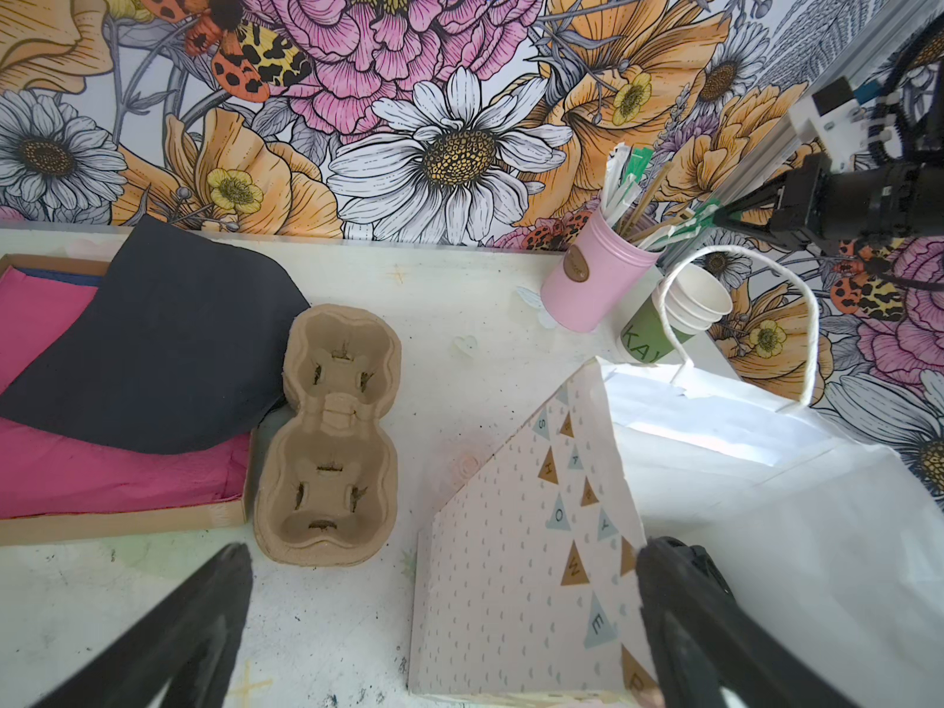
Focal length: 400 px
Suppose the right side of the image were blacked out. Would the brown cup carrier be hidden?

no

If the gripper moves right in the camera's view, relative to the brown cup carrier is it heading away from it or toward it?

away from it

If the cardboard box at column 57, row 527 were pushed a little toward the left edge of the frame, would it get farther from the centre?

yes

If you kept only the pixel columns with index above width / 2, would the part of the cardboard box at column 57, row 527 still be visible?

no

